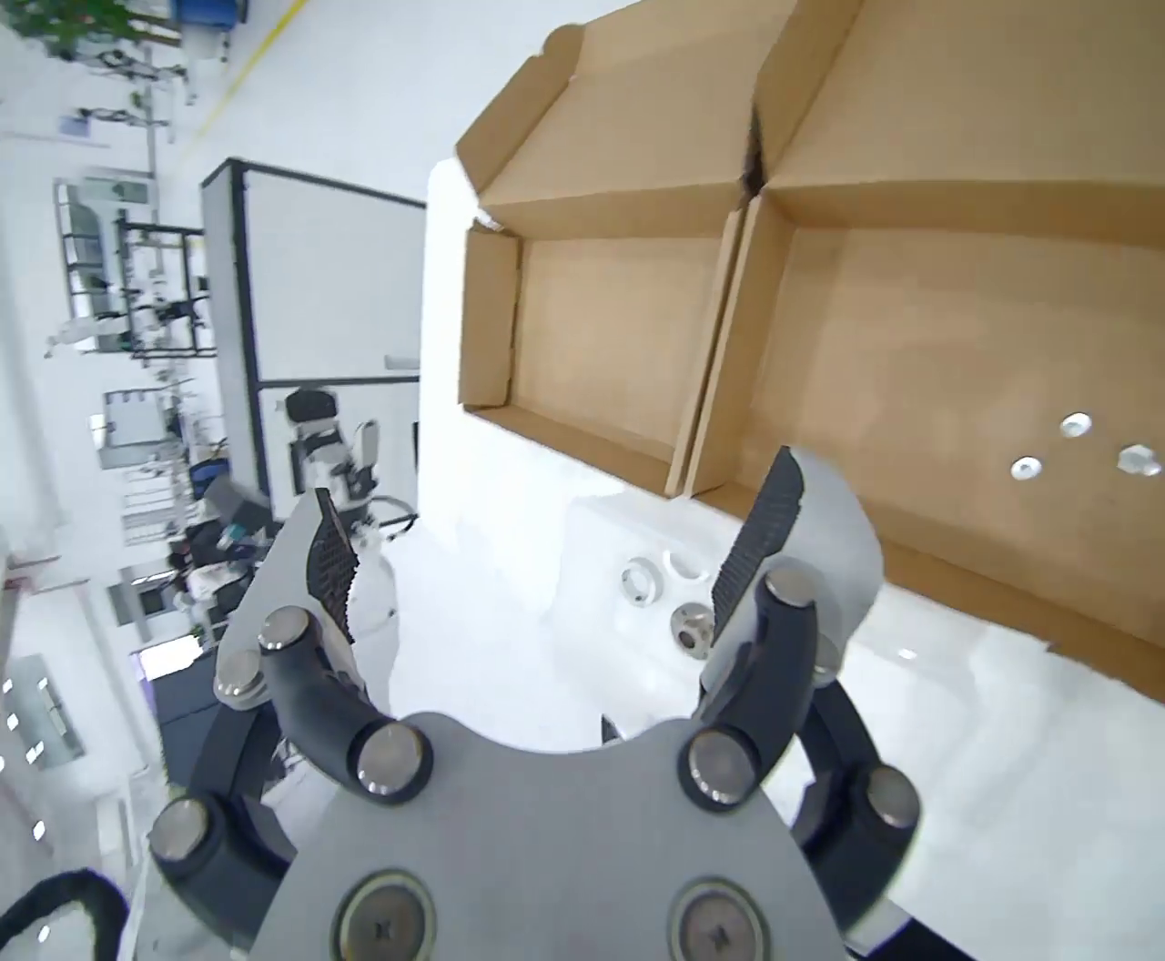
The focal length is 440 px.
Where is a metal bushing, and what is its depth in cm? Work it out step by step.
Position in the image: (693, 627)
Opposite edges: (691, 601), (691, 657)
Apparent size = 657 - 601 = 56 px
Actual size: about 5.2 cm
Distance from the camera = focal length * actual size / apparent size = 440 * 5.2 / 56 = 40.9 cm
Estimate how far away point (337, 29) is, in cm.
205.4
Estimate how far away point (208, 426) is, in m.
3.966
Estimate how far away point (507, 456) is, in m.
0.618
